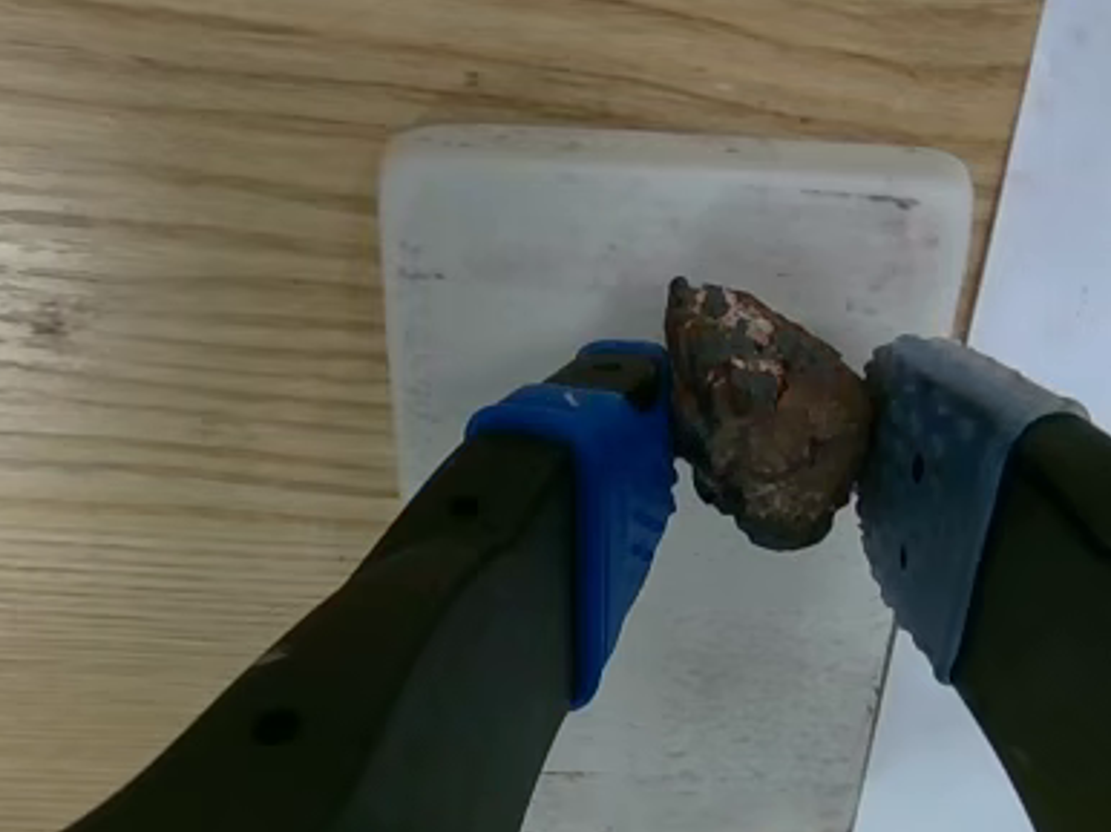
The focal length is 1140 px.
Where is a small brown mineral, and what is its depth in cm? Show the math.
Pixel: (764, 416)
Endpoints: (671, 364), (853, 485)
Size in pixels = sqrt((853 - 671)^2 + (485 - 364)^2) = 219 px
Actual size: about 2.5 cm
Distance = focal length * actual size / size in pixels = 1140 * 2.5 / 219 = 13.0 cm
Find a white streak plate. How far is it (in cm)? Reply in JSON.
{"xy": [608, 263], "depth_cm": 11.7}
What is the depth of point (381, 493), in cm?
14.6
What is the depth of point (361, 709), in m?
0.077
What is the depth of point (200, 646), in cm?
15.7
